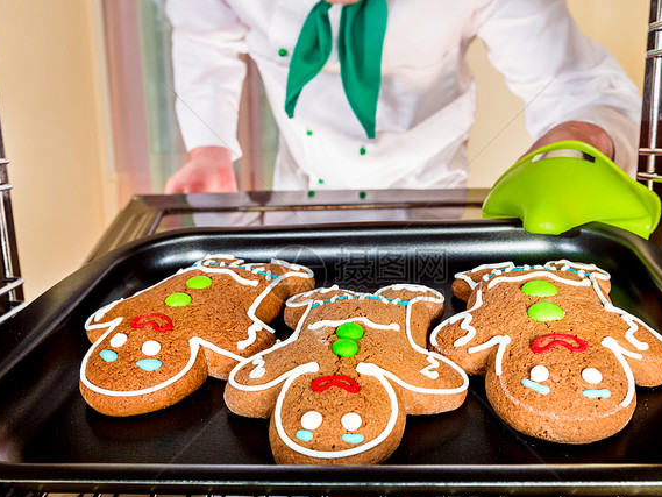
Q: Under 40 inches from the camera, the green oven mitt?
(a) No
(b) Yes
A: b
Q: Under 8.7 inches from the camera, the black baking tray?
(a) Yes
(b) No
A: b
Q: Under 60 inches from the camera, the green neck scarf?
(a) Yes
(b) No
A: a
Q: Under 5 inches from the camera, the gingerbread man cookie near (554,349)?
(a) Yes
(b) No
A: b
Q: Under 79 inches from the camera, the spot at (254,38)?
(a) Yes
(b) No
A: a
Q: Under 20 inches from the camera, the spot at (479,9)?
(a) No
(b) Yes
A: a
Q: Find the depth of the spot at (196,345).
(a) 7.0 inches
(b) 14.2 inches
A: b
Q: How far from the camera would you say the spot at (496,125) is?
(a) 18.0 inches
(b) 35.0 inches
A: b
